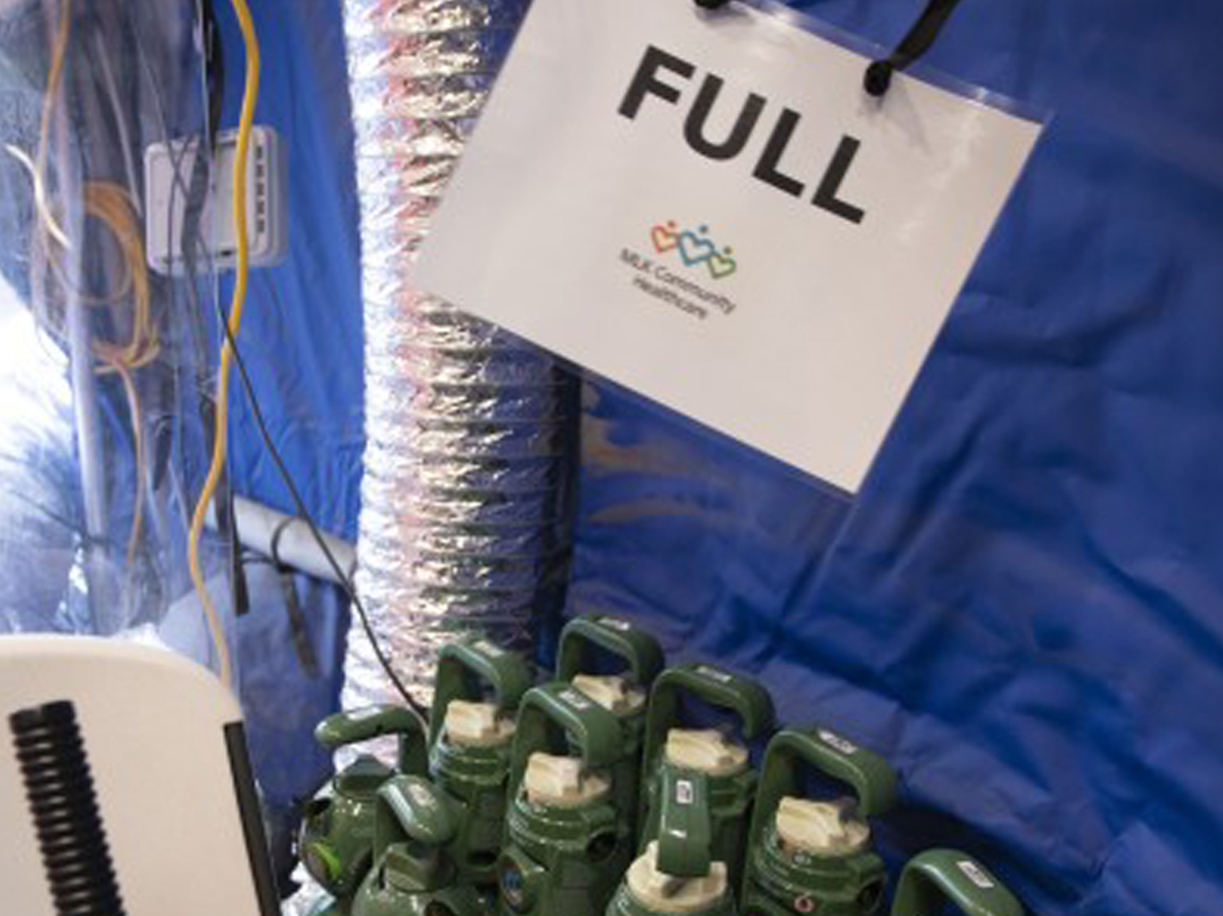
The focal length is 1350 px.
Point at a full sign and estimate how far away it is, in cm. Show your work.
Position in the image: (717, 209)
Endpoints: (487, 109), (952, 303)
Size in pixels = sqrt((952 - 487)^2 + (303 - 109)^2) = 504 px
Physical size ≈ 28.4 cm
Depth = focal length * physical size / size in pixels = 1350 * 28.4 / 504 = 76.1 cm
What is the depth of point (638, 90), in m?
0.774
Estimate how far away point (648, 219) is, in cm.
78.2
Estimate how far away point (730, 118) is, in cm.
75.4
